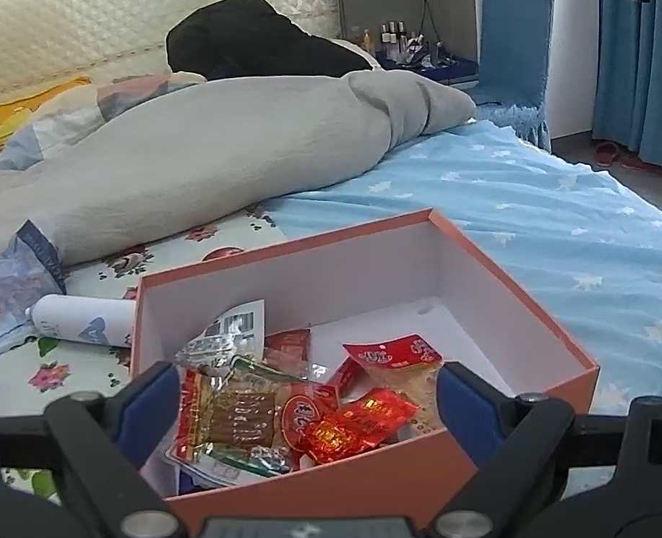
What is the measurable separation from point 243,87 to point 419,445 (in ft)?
3.111

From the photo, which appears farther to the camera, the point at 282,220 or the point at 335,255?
the point at 282,220

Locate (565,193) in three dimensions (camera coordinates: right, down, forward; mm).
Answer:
(405, -126, 856)

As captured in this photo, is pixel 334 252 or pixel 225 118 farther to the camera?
pixel 225 118

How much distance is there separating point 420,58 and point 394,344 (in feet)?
5.864

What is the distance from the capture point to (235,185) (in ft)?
2.862

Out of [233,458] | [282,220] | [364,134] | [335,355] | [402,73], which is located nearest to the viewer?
[233,458]

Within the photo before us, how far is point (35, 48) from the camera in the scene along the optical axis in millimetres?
1721

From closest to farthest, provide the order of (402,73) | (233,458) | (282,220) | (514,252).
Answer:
(233,458) → (514,252) → (282,220) → (402,73)

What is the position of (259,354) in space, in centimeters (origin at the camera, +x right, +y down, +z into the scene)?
(-7.0, 8.5, 52.5)

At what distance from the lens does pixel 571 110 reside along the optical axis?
226.8 centimetres

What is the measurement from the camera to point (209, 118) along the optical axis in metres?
1.008

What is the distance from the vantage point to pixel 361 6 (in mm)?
2116

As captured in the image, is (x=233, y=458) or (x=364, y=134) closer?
(x=233, y=458)

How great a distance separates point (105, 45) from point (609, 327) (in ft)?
6.488

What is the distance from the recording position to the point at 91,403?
0.093m

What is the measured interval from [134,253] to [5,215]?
0.275m

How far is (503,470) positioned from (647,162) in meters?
2.531

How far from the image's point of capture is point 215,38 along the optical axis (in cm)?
130.2

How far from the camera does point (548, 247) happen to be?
69.6cm

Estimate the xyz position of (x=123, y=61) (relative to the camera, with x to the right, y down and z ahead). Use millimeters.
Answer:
(-809, -805, 1873)

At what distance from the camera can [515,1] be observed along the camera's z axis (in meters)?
1.661

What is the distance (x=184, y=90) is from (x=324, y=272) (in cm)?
70.3
